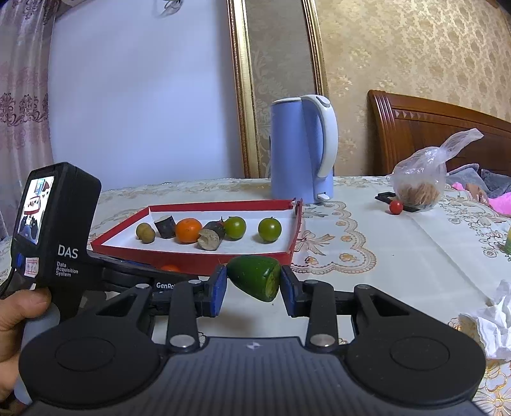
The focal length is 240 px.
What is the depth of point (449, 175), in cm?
90.4
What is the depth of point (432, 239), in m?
0.290
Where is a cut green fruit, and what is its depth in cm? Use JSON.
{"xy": [256, 275], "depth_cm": 12.7}
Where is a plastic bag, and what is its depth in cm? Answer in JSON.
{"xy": [417, 179], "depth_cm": 36.7}
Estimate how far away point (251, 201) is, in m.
0.440
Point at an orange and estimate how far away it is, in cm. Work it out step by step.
Position in the image: (188, 227)
Edges: (188, 218), (188, 243)
Span in pixels = 243 - 218 = 25 px
Physical span ≈ 4.0 cm
Distance from the camera = focal length * physical span / span in pixels = 240 * 4.0 / 25 = 38.4 cm
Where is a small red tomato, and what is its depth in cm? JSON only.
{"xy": [396, 205], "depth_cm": 39.4}
